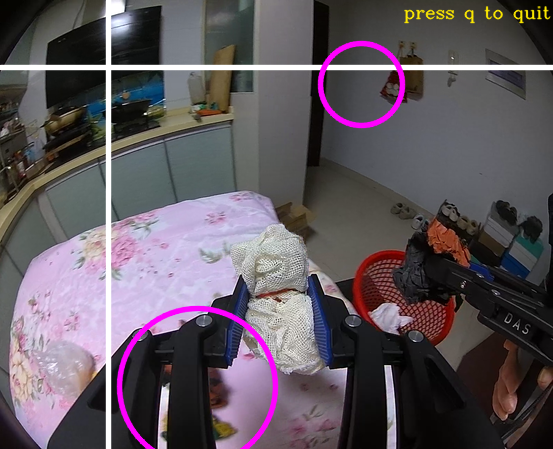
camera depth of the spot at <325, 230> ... 148.2 cm
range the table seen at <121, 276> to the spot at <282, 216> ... 98.9 cm
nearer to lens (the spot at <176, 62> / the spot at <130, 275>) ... the spot at <130, 275>
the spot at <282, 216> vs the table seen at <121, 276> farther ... the spot at <282, 216>
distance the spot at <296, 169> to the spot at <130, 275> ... 102.4 cm
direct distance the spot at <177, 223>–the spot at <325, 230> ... 121.7 cm
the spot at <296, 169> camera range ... 115.5 cm
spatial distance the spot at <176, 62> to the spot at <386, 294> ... 174.4 cm
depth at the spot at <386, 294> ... 42.1 cm
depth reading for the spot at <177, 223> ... 39.5 cm
